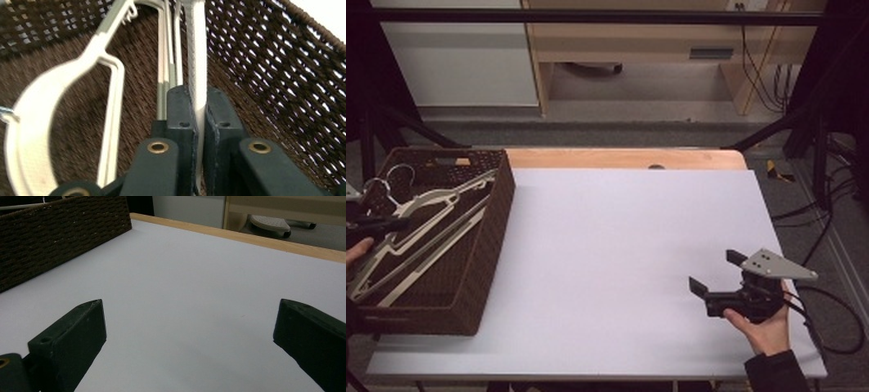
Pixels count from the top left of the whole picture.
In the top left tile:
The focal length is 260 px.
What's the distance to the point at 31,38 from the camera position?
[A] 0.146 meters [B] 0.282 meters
B

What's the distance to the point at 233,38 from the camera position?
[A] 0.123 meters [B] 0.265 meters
B

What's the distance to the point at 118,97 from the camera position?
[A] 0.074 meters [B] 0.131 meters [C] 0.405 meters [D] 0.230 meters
D

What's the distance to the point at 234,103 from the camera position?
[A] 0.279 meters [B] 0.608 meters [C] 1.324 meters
A

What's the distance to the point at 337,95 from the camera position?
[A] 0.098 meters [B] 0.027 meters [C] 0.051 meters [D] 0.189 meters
D

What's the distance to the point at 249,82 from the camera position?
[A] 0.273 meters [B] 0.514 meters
A

